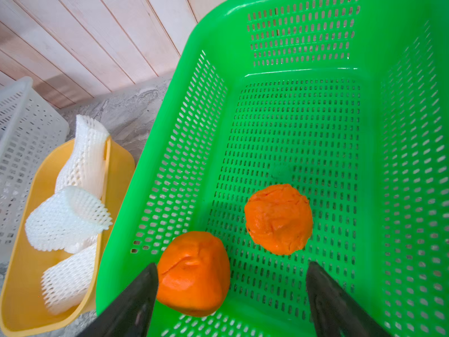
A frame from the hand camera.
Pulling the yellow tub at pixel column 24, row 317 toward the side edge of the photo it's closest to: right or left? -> left
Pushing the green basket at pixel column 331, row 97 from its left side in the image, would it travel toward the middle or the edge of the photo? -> the edge
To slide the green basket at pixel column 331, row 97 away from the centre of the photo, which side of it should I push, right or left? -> left
